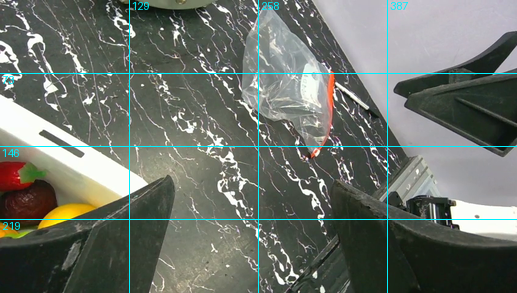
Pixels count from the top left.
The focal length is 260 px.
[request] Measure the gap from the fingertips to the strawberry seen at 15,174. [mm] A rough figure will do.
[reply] About 252 millimeters.
